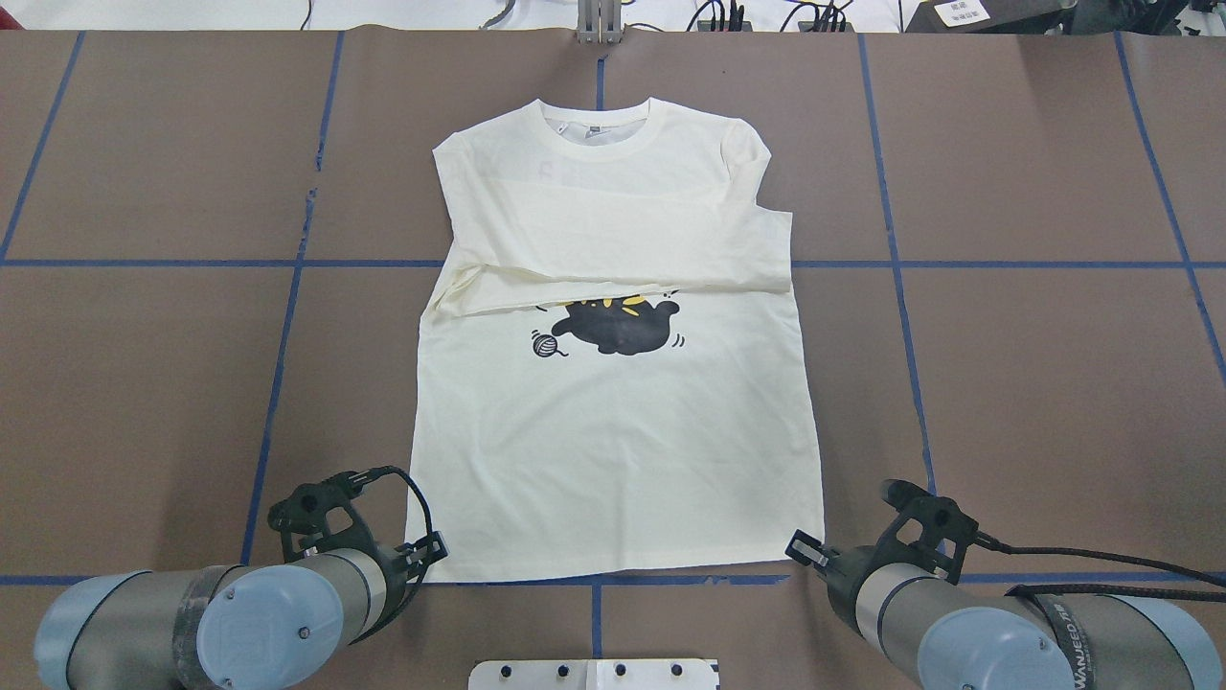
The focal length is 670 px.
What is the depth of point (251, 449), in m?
0.807
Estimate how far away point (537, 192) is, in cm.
93.2
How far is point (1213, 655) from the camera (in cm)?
43.4
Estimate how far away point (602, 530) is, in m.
0.775
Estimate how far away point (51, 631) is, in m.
0.433
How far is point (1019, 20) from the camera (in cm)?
111.7
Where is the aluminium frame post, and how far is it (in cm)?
(599, 21), 98.9 cm
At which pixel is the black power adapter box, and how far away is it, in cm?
(977, 16), 111.7 cm
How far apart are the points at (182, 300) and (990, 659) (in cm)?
95.2
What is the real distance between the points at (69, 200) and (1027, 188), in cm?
133.7
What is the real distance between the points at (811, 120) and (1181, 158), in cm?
53.7
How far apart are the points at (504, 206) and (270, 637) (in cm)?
63.2
